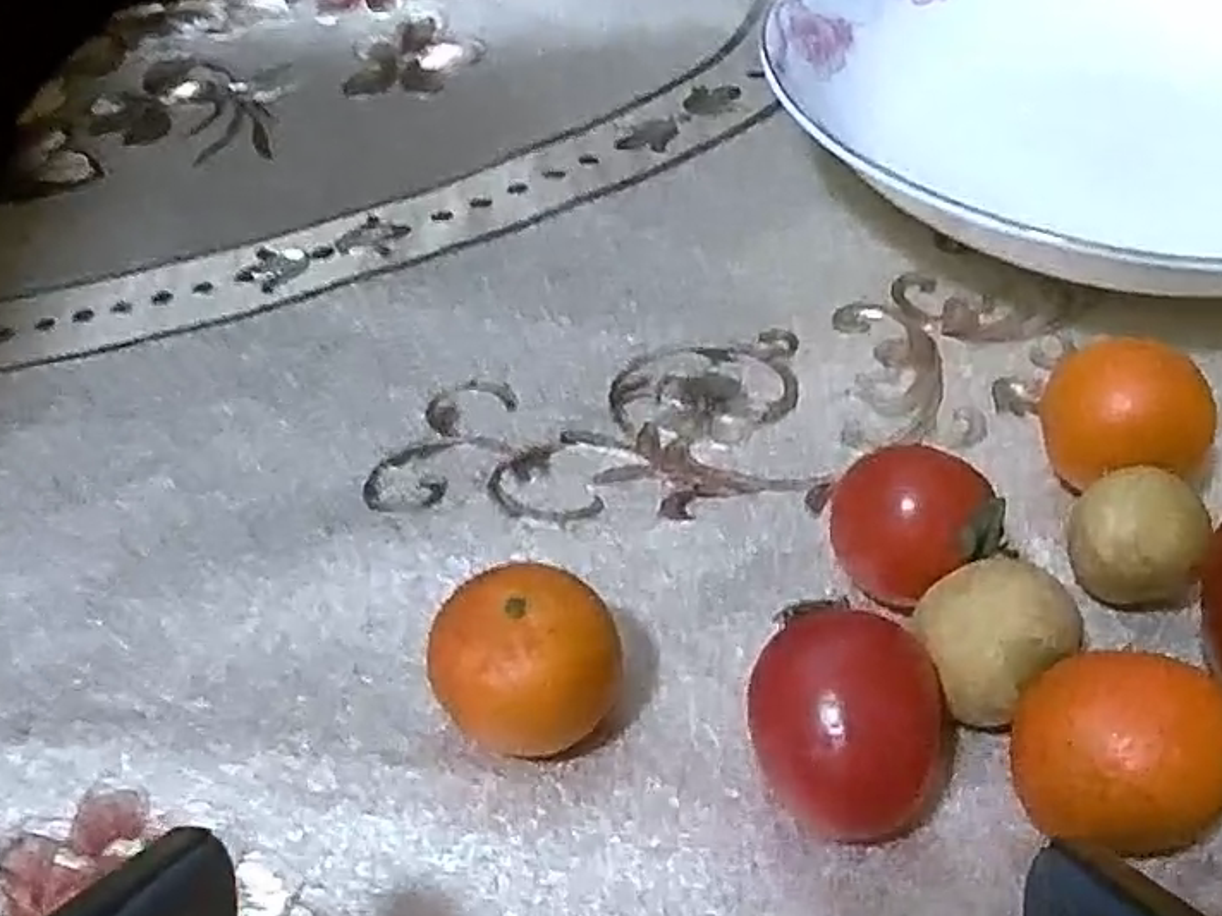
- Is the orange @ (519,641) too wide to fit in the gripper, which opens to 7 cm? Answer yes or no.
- No
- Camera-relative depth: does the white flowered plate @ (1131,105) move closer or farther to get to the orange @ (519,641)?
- Closer
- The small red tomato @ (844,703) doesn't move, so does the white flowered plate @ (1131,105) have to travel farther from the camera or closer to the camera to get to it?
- Closer
